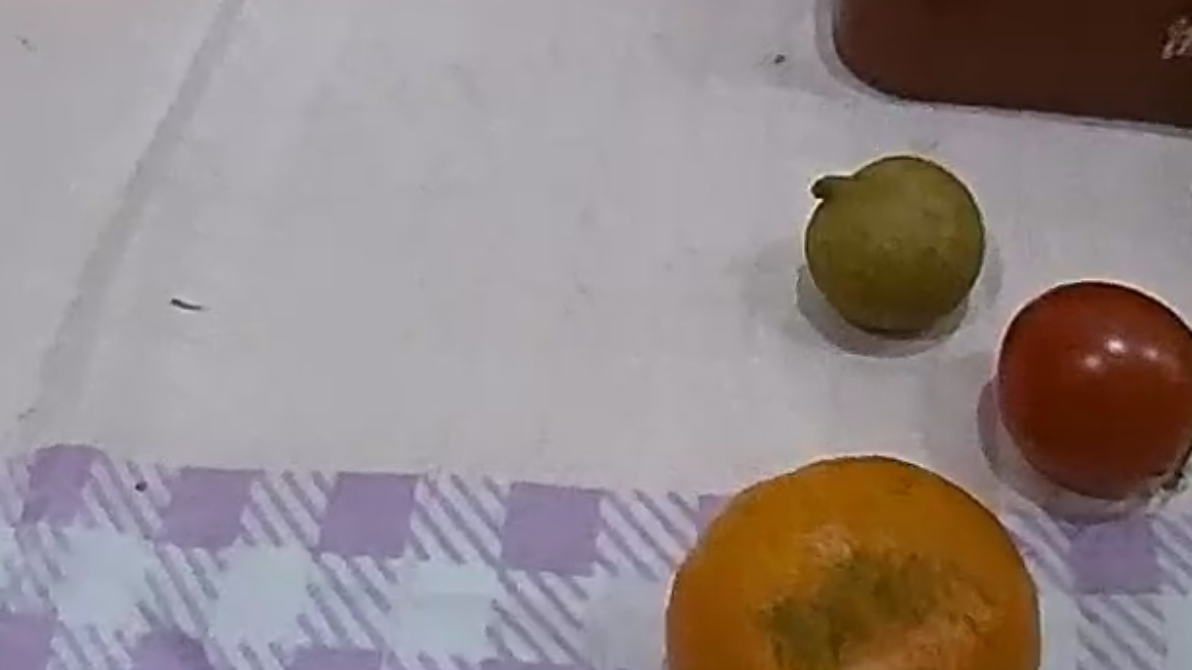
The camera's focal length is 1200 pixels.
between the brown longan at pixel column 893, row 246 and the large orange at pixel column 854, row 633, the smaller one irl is the brown longan.
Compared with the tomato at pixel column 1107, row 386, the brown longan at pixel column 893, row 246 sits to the left in the photo.
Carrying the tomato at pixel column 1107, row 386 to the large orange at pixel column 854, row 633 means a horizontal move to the left in the frame.
